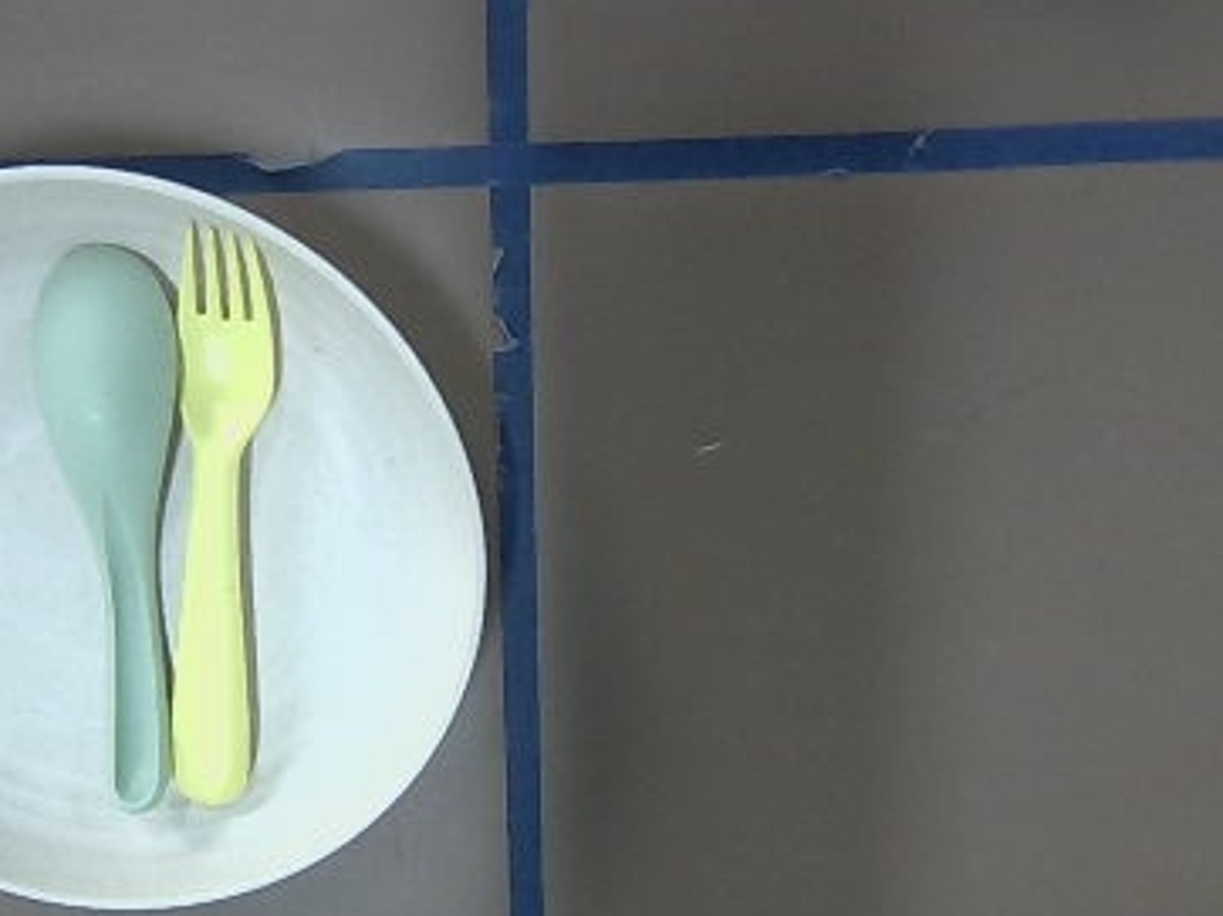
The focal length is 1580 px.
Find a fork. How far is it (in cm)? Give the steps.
Position in the image: (224, 295)
Edges: (221, 803), (227, 235)
Size in the image = √((227 - 221)² + (803 - 235)²) = 568 px
Actual size ≈ 15.3 cm
Distance = focal length · actual size / size in the image = 1580 · 15.3 / 568 = 42.6 cm
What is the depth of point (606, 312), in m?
0.400
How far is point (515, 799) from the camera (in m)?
0.452
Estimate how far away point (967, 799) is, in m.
0.448
